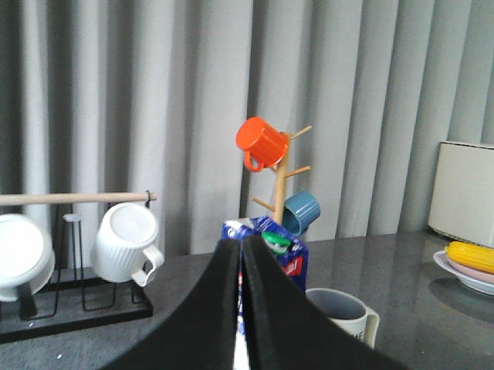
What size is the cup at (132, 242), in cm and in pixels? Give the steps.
Real span ~ 11.5 cm
Edge pixels: (118, 282), (145, 207)
Apparent span = sqrt((145 - 118)**2 + (282 - 207)**2) = 80 px
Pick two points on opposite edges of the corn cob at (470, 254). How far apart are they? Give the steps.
Real span ~ 4.8 cm
Edge pixels: (468, 266), (473, 244)
Apparent span = sqrt((473 - 468)**2 + (266 - 244)**2) = 23 px
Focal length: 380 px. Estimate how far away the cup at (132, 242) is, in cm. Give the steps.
Depth = focal length * real span / apparent span = 380 * 11.5 / 80 = 54.6 cm
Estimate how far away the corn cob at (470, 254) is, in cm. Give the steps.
Depth = focal length * real span / apparent span = 380 * 4.8 / 23 = 79.3 cm
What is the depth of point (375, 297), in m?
0.701
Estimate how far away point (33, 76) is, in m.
0.599
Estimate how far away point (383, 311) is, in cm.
65.5
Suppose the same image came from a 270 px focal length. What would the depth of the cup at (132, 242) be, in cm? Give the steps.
Depth = focal length * real span / apparent span = 270 * 11.5 / 80 = 38.8 cm
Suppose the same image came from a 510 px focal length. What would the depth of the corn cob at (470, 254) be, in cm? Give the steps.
Depth = focal length * real span / apparent span = 510 * 4.8 / 23 = 106.4 cm
